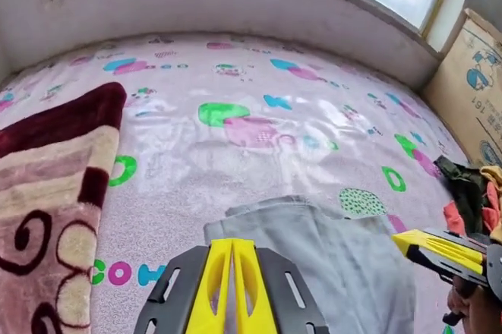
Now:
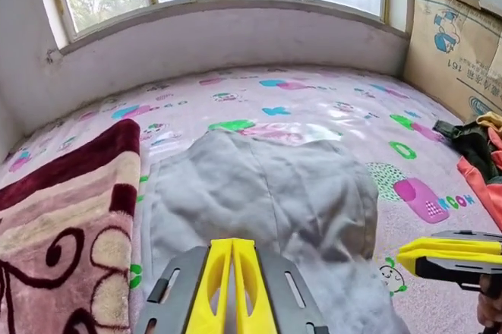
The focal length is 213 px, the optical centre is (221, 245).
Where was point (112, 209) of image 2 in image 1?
[80, 199]
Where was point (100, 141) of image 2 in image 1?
[82, 103]
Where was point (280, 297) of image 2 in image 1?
moved
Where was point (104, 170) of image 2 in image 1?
[80, 143]
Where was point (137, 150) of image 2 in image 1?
[117, 124]
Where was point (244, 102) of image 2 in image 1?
[247, 81]
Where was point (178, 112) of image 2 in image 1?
[174, 78]
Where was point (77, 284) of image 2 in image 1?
[43, 276]
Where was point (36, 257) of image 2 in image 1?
[6, 236]
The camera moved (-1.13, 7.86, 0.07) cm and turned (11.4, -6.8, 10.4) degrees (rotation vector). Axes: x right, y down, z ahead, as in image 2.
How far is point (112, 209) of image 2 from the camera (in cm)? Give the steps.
Match in image 1: (80, 199)
Lens distortion: too large to triangulate
Estimated depth: about 29.5 cm
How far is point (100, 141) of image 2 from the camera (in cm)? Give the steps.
Match in image 1: (82, 103)
Lens distortion: too large to triangulate
Estimated depth: about 45.4 cm
